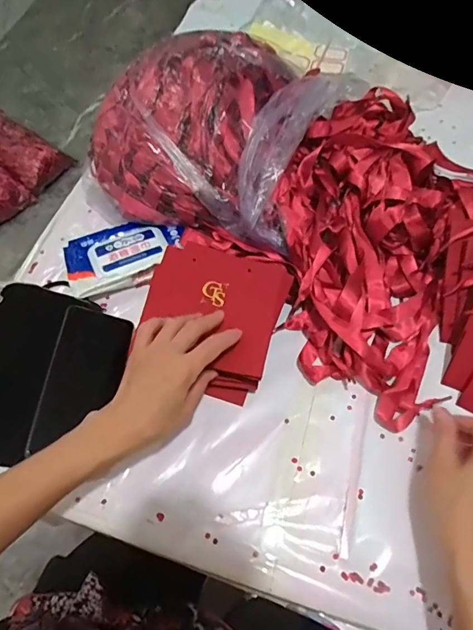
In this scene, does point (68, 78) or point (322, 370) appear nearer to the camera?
point (322, 370)

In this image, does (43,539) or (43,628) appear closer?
(43,628)

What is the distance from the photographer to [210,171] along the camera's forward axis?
1.682ft

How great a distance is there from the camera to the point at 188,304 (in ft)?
1.574

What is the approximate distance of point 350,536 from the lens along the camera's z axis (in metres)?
0.422

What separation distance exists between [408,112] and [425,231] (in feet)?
0.662

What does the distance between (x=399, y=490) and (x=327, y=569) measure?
0.107 meters

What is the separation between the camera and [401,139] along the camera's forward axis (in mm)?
605

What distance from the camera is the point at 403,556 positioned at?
417mm

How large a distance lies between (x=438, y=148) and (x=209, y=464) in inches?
21.67

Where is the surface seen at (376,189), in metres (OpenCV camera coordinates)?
(0.176, -0.157, 0.545)

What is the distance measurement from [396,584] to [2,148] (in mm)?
1706

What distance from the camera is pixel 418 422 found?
0.465 m

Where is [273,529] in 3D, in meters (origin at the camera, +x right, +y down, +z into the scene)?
(0.036, 0.209, 0.422)

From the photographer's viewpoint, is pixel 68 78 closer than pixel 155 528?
No

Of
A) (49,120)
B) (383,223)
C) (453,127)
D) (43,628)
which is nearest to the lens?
(43,628)

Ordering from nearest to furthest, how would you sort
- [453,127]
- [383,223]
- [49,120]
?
[383,223]
[453,127]
[49,120]

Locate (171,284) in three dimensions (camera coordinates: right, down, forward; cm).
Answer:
(-7.3, -3.5, 48.9)

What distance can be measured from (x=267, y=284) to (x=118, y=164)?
24.4 cm

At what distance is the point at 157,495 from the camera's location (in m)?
0.436

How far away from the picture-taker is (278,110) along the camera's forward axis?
1.719 feet

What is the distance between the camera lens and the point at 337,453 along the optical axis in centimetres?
45.4

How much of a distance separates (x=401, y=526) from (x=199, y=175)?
43.8 cm
